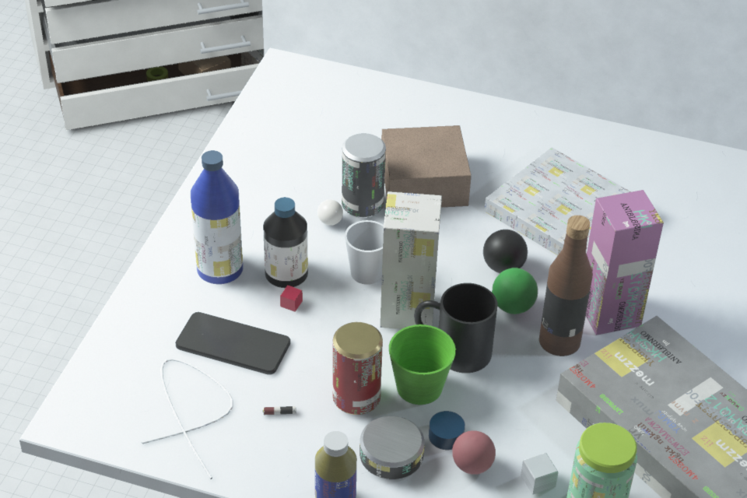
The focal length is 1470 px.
Guess how far the jar at (603, 463) is from the lens. Roughly is fine.
Approximately 6 ft
please estimate depth for the ball at (515, 291)
Roughly is fine.
Approximately 7 ft
Estimate the camera's range to pixel (456, 315). Roughly is fine.
Approximately 7 ft
depth from camera for the cube at (539, 473)
Roughly is fine.
Approximately 6 ft
